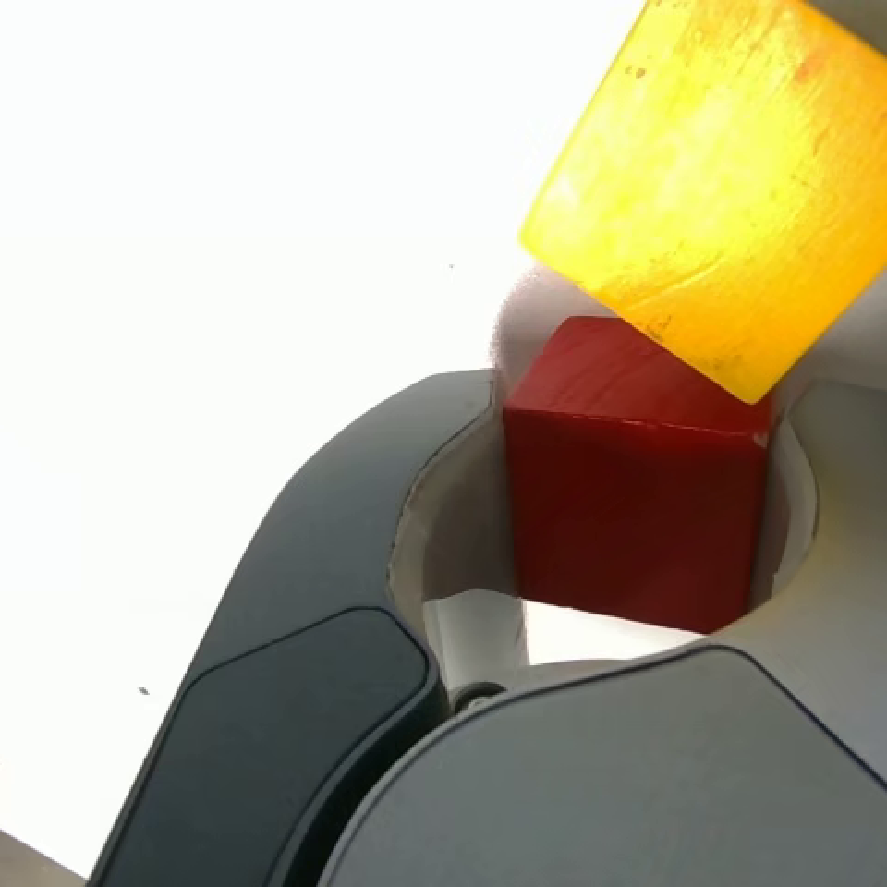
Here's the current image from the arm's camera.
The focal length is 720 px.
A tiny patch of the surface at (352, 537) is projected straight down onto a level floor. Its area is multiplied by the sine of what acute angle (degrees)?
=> 6°.
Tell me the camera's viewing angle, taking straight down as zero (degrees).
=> 40°.
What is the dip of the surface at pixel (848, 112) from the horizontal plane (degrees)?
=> 0°.
